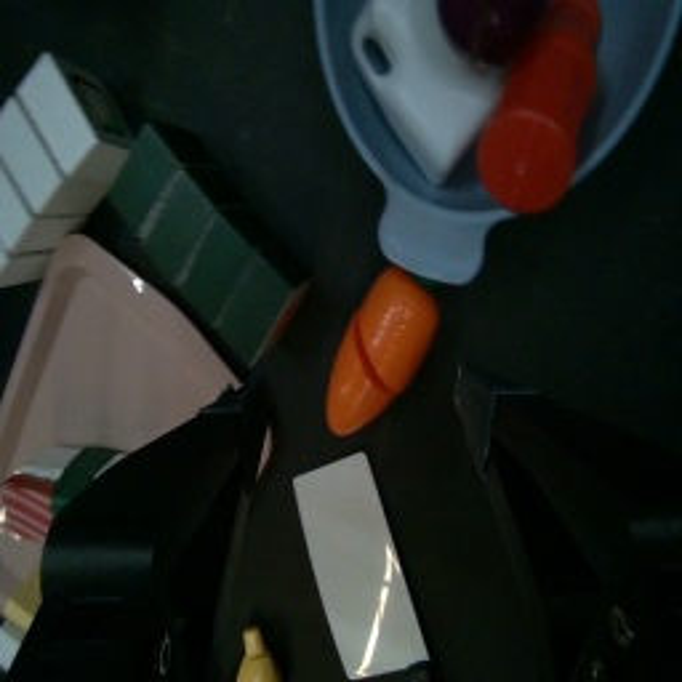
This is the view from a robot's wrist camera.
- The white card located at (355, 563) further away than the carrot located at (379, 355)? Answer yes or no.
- yes
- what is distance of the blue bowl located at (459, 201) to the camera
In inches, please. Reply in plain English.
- In camera coordinates, the blue bowl located at (459, 201) has a depth of 6.6 inches.
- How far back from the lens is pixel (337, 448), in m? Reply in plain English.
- Looking through the camera, pixel (337, 448) is about 0.239 metres away.
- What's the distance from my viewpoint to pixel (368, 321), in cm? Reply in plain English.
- The distance between the lens and pixel (368, 321) is 19.9 centimetres.
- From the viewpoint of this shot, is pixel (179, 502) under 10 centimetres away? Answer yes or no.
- yes
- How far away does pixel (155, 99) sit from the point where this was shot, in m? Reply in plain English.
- Pixel (155, 99) sits 0.229 metres from the camera.
